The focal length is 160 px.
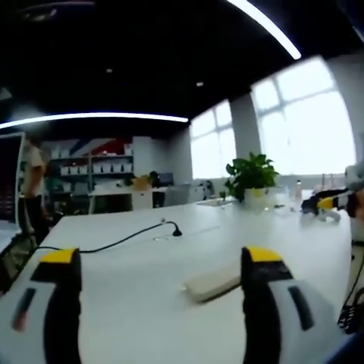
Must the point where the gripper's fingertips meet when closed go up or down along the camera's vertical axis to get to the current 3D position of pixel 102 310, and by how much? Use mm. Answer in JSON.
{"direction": "down", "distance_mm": 175}

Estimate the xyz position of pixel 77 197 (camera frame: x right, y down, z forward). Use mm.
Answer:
(-2998, 462, 3824)

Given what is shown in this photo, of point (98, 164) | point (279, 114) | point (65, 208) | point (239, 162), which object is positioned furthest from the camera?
point (98, 164)

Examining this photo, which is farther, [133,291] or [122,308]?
[133,291]

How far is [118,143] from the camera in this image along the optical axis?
474.7 cm

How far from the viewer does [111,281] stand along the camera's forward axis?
0.907 ft

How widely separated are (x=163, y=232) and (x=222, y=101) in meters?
3.51

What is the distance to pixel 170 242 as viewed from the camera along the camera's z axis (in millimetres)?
524

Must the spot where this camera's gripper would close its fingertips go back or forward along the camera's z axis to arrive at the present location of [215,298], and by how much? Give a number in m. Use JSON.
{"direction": "forward", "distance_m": 0.104}

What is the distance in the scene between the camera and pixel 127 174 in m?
4.78

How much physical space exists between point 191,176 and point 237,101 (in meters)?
2.46

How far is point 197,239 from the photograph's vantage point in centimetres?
53.6

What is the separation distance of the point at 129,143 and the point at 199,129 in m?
2.34

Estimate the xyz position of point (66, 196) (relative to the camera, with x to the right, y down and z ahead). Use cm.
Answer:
(-344.1, 46.1, 382.2)

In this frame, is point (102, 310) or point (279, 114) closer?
point (102, 310)

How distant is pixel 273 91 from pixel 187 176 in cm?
338.5

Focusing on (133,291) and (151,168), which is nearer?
(133,291)

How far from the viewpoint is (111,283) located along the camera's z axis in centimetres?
26.8

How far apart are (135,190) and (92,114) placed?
2019mm

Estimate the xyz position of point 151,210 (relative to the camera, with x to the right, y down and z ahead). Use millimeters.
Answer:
(-208, 200, 1059)

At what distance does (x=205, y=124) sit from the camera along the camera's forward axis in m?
3.89

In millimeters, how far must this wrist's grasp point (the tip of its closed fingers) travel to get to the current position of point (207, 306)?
199

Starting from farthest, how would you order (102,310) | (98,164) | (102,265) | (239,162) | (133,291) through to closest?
(98,164), (239,162), (102,265), (133,291), (102,310)

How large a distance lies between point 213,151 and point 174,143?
201.6 centimetres

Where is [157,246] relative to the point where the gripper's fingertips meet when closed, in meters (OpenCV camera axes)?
(-0.059, 0.163, 0.366)

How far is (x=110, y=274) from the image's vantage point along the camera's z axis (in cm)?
29.9

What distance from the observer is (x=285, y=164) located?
2.19m
